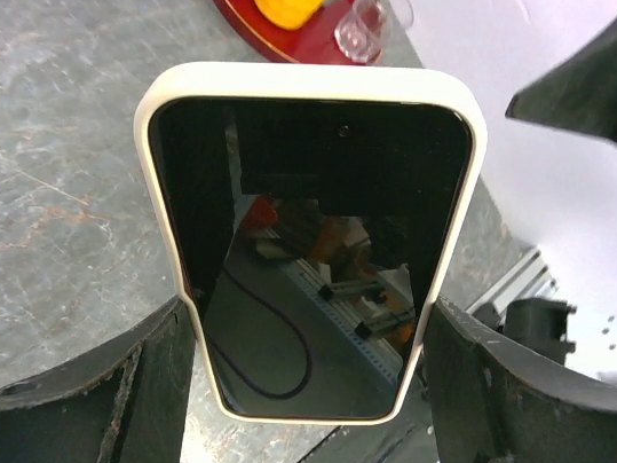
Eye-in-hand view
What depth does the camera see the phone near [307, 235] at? 11.8 cm
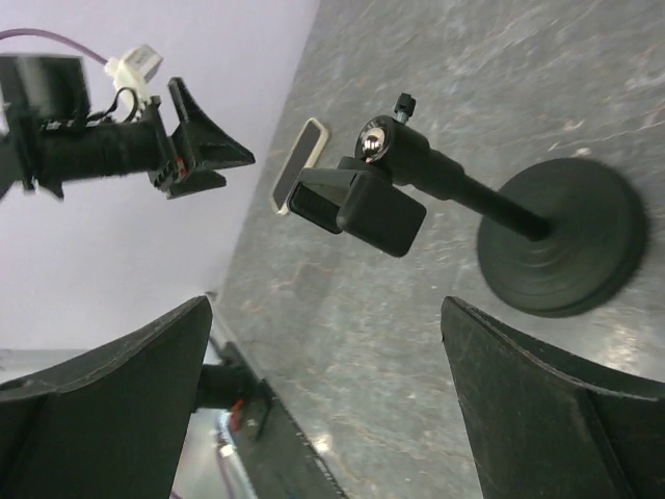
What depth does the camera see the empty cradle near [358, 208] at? 15.6 cm
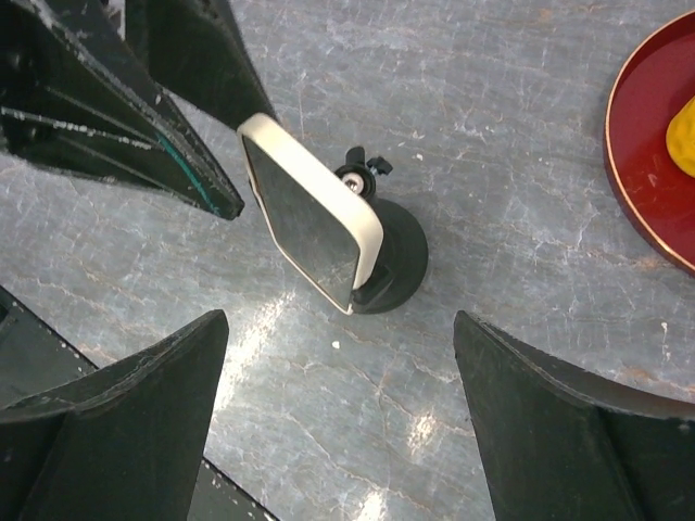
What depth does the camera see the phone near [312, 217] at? 17.3 cm
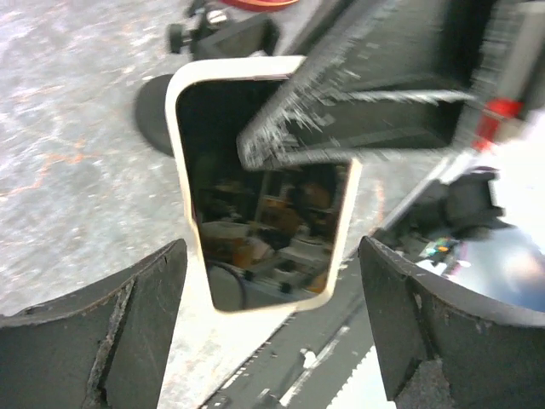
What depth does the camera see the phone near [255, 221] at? 16.0 cm
